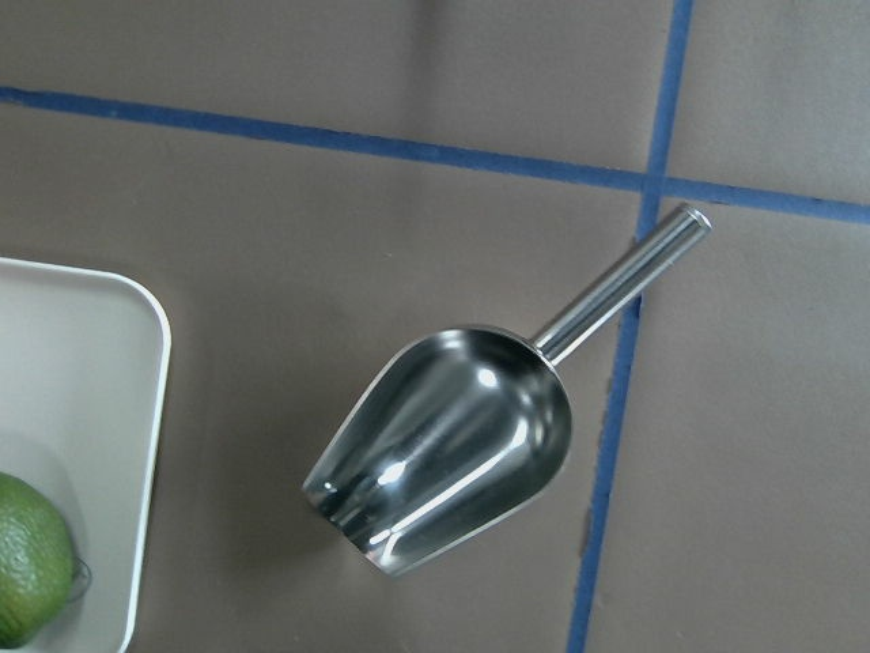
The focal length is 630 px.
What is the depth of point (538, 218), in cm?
33.8
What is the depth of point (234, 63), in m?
0.331
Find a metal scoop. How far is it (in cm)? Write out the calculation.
Location: (457, 434)
Edges: (351, 539), (685, 206)
Span in pixels = √((685 − 351)² + (539 − 206)²) = 472 px
Real span ≈ 23.6 cm
Distance from the camera = focal length × real span / span in pixels = 630 × 23.6 / 472 = 31.5 cm
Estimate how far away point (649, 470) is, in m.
0.349
